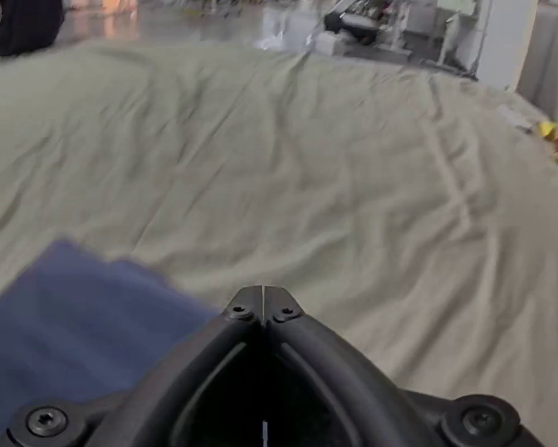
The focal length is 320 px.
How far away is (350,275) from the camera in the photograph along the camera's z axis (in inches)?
10.89

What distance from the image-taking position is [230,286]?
0.25 metres

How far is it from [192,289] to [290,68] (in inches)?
25.85

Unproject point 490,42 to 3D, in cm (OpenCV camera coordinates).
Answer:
(216.6, -166.5, 232.7)

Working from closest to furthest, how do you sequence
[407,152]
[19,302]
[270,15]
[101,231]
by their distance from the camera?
[19,302], [101,231], [407,152], [270,15]

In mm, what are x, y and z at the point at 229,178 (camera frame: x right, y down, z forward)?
(-58, -51, 359)

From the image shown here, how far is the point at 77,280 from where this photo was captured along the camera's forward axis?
0.23 meters

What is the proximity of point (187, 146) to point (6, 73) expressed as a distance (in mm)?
743

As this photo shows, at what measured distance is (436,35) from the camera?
390.4 cm

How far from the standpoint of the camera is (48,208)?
0.28m

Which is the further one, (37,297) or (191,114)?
(191,114)

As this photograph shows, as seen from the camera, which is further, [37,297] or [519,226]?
[519,226]

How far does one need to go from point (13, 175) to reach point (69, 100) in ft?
0.83

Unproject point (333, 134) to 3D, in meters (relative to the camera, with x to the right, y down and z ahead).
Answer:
(0.085, -0.136, 0.469)

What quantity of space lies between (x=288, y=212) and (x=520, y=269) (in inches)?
10.67

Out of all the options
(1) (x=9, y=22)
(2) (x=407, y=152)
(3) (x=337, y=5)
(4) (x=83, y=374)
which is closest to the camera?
(4) (x=83, y=374)

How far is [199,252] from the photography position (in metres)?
0.28

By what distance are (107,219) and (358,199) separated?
0.27 metres

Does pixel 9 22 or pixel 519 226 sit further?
pixel 9 22

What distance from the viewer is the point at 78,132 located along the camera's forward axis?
1.298 ft

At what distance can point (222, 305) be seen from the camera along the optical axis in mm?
239

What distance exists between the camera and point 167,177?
0.35 metres

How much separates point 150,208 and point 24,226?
0.14 m
